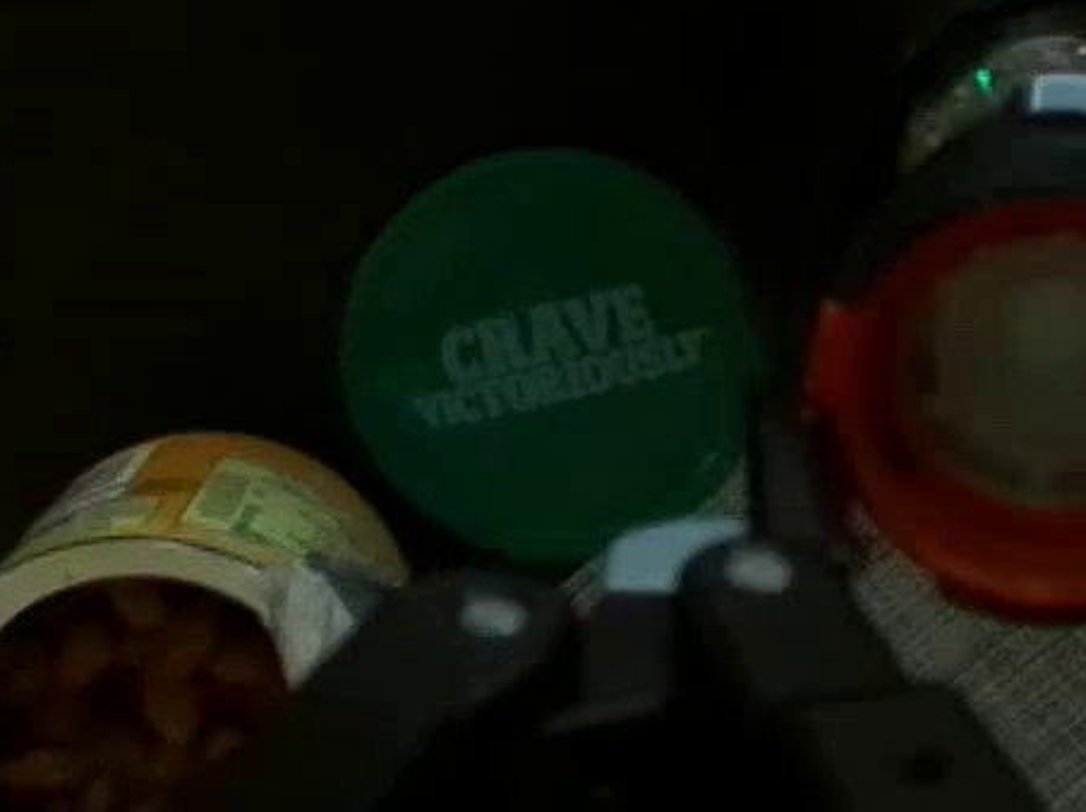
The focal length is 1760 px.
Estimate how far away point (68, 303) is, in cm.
37.0
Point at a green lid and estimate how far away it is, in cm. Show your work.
Pixel: (550, 358)
Edges: (357, 438), (736, 269)
Span in the image = √((736 - 357)² + (438 - 269)²) = 415 px
Physical span ≈ 8.9 cm
Depth = focal length × physical span / span in the image = 1760 × 8.9 / 415 = 37.7 cm
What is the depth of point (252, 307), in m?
0.372
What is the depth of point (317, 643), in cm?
32.6
